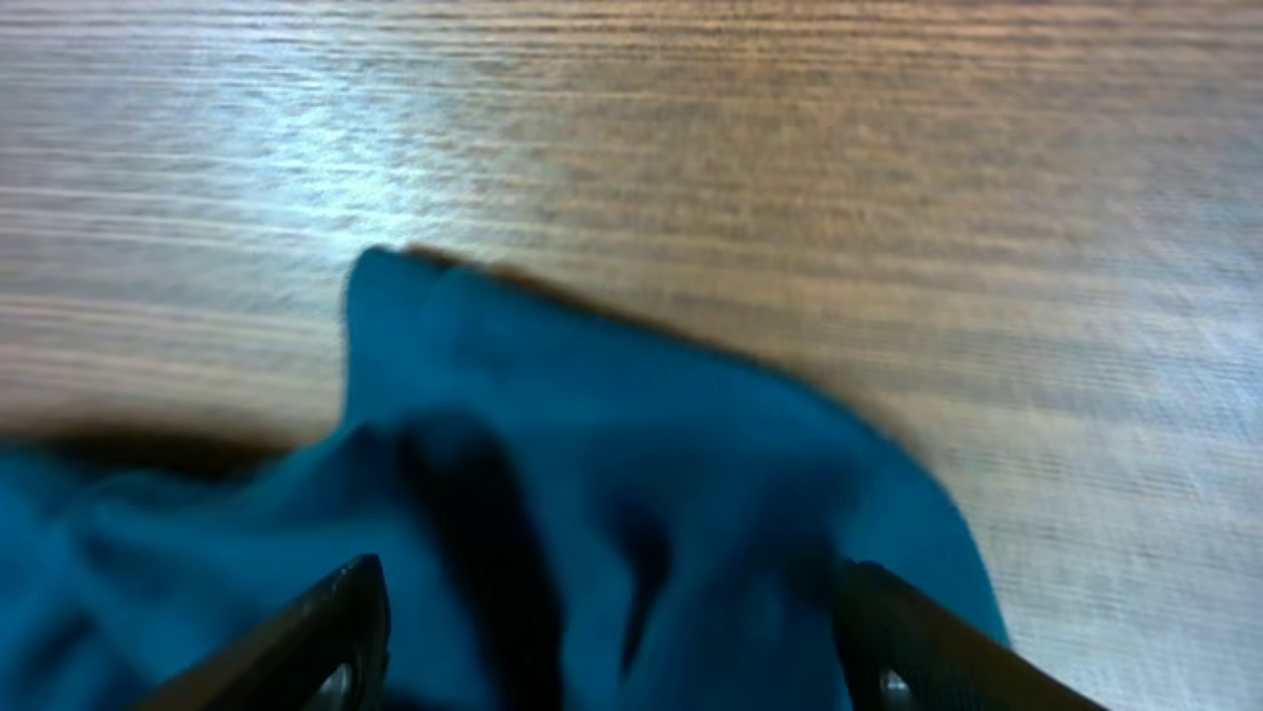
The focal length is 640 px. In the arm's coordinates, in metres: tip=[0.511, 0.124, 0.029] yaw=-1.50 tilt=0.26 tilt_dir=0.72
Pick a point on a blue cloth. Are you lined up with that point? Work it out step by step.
Blue cloth: at (606, 492)
Where the gripper would land: (650, 499)
Error right in the picture: about -0.008 m
Error up in the picture: about 0.001 m
Picture right, in the arm's axes = (cos(yaw), sin(yaw)) = (cos(-1.50), sin(-1.50)) = (0.071, -0.997)
Picture up, in the arm's axes = (-sin(yaw), cos(yaw)) = (0.997, 0.071)
Move = error right * picture right + error up * picture up = -0.008 * (0.071, -0.997) + 0.001 * (0.997, 0.071) = (0.000, 0.008) m
New position = tip + move = (0.511, 0.124) + (0.000, 0.008) = (0.511, 0.132) m
Length of the move = sqrt(0.000^2 + 0.008^2) = 0.008 m
Lined up (within 0.02 m)? 0.008 < 0.02, so yes
